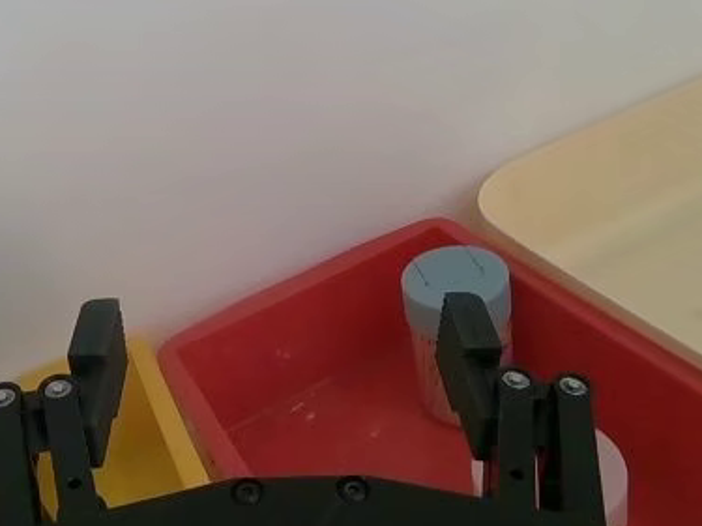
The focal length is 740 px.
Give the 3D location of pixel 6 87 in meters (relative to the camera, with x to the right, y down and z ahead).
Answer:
(-0.148, -0.076, 0.301)

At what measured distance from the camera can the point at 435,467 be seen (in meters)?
0.370

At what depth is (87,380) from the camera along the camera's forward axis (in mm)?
149

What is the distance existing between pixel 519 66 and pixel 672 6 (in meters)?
0.114

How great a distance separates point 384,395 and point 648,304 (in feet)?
0.558

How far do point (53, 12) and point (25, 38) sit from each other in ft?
0.054

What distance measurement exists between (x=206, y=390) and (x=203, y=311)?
0.043 metres

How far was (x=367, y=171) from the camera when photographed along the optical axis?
1.352 ft

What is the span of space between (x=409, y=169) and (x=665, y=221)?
19.5 cm

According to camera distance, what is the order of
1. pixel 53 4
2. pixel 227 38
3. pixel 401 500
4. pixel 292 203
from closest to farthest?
pixel 401 500 → pixel 53 4 → pixel 227 38 → pixel 292 203

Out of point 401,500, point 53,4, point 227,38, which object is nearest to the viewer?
point 401,500

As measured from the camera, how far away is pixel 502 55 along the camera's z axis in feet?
1.383

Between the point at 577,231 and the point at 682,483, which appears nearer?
the point at 682,483

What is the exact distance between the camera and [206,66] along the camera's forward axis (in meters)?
0.343

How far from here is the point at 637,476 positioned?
33.9cm

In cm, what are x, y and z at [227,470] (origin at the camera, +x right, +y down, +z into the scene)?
(-5.1, 8.5, 29.7)

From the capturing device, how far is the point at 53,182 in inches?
12.89

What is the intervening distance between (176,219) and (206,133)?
4.6cm

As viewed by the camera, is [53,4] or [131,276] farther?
[131,276]

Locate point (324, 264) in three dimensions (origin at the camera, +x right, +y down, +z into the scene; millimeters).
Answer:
(-16, 1, 418)

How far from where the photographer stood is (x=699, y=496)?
1.012 feet

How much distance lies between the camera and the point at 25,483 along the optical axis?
0.419ft

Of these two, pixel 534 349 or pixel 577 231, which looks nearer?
pixel 534 349
